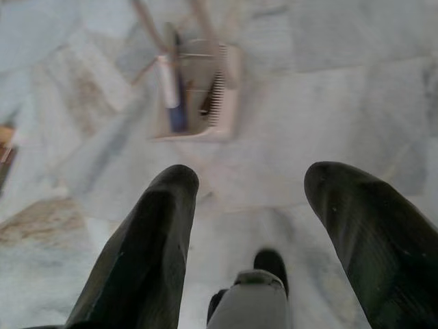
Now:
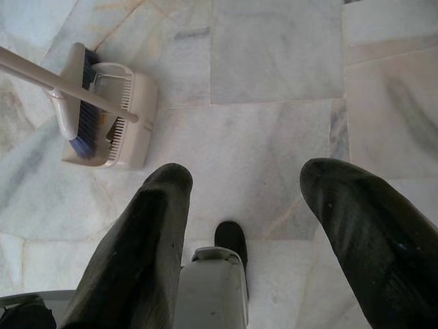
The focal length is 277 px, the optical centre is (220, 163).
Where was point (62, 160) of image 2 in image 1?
[147, 138]
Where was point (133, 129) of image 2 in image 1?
[232, 96]
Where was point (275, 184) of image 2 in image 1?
[374, 142]
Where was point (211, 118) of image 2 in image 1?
[298, 87]
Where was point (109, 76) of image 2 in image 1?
[193, 55]
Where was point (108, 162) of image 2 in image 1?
[208, 129]
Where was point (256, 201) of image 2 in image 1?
[356, 161]
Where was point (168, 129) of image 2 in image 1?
[255, 100]
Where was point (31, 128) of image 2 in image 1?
[112, 113]
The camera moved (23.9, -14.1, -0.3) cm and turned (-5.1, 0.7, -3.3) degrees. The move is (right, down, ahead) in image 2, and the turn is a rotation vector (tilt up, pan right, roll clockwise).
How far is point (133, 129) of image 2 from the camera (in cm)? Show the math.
Same point in image 1: (232, 96)
Lens distortion: small
Without the rotation = (232, 96) rotated by (5.1, -0.7, 3.3) degrees = (234, 70)
Disparity in x = 234 - 133 = 101 px
Pixels from centre = 234 - 220 = 14 px
Depth = (focal length × move right - pixels from centre × move ahead) / disparity = (277 × 23.9 - 14 × (-0.3)) / 101 = (6620.3 - (-4.2)) / 101 = 6624.5 / 101 = 65.6 cm
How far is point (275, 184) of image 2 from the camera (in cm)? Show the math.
Same point in image 1: (374, 142)
Lens distortion: small
Without the rotation = (374, 142) rotated by (5.1, -0.7, 3.3) degrees = (373, 126)
Disparity in x = 373 - 275 = 98 px
Pixels from centre = 373 - 220 = 153 px
Depth = (focal length × move right - pixels from centre × move ahead) / disparity = (277 × 23.9 - 153 × (-0.3)) / 98 = (6620.3 - (-45.9)) / 98 = 6666.2 / 98 = 68.0 cm
